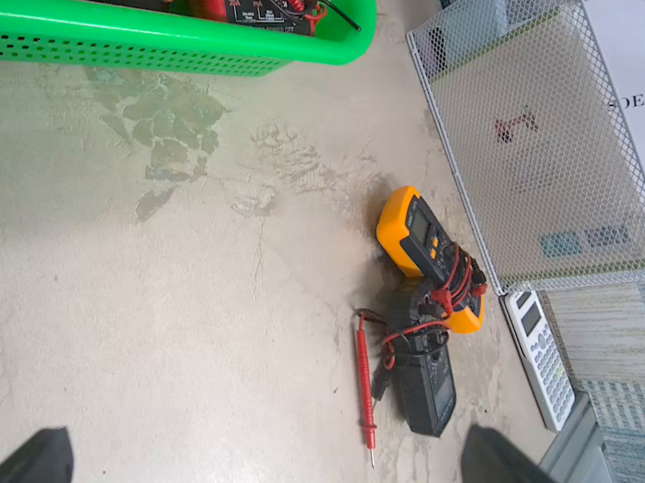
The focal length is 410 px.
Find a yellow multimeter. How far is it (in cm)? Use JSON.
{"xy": [417, 243], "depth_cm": 37.4}
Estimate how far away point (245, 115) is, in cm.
34.4
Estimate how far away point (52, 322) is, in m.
0.228
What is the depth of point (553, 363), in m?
0.543
